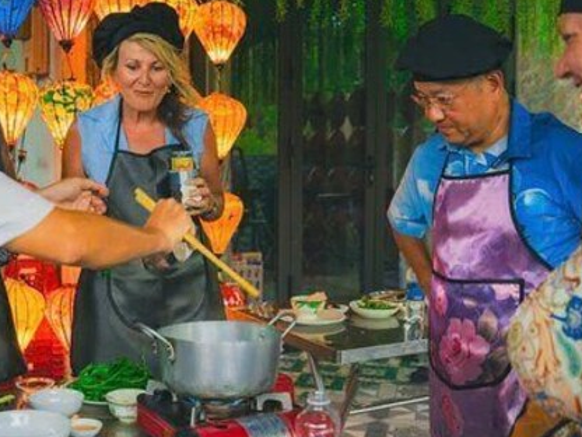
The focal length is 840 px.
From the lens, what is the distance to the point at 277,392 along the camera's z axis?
7.68ft

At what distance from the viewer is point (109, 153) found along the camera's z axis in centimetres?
342

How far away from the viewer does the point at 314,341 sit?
3.85 m

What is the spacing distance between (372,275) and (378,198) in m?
0.88

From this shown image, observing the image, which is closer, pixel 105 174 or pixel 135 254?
pixel 135 254

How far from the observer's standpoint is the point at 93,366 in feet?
8.84

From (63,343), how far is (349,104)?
5.17 meters

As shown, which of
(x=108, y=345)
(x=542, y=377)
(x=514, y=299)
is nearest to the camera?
(x=542, y=377)

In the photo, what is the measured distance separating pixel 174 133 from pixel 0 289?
95 centimetres

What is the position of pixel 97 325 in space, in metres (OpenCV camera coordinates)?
(-0.78, 0.43, 3.33)

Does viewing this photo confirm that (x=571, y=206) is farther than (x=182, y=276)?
No

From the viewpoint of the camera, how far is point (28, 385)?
2.65 m

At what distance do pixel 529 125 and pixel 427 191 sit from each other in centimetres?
46

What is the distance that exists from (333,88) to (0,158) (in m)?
6.31

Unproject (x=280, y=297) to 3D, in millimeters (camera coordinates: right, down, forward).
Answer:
(-116, 837, 8934)

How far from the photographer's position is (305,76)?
897 cm

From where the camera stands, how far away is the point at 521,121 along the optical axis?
2.78m

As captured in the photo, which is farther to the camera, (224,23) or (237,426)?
(224,23)

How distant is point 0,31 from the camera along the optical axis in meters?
5.13

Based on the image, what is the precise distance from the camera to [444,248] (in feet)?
9.31

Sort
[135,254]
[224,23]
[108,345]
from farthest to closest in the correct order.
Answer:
1. [224,23]
2. [108,345]
3. [135,254]

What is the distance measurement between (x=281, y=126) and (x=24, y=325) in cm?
453

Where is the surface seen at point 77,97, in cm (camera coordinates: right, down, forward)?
(-137, -78, 535)
